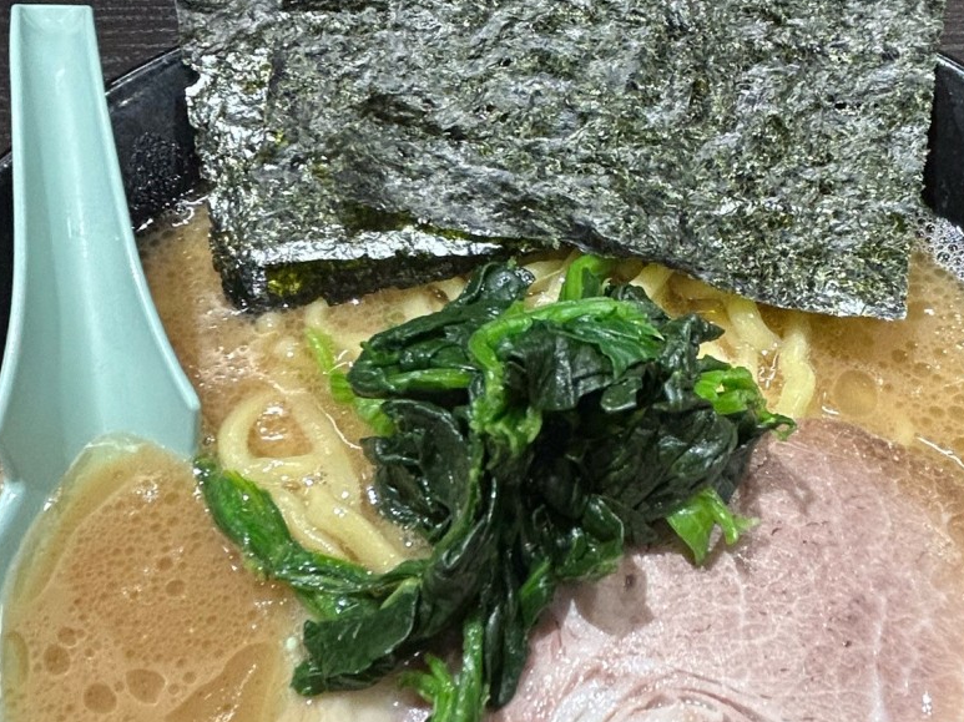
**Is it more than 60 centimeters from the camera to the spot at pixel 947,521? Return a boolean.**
False

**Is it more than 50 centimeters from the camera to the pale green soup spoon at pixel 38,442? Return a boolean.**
False

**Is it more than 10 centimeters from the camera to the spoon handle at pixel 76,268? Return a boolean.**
True

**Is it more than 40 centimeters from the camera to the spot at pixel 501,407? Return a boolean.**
False

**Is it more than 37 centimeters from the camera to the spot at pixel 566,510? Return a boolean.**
False

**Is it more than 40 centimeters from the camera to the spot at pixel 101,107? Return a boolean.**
False

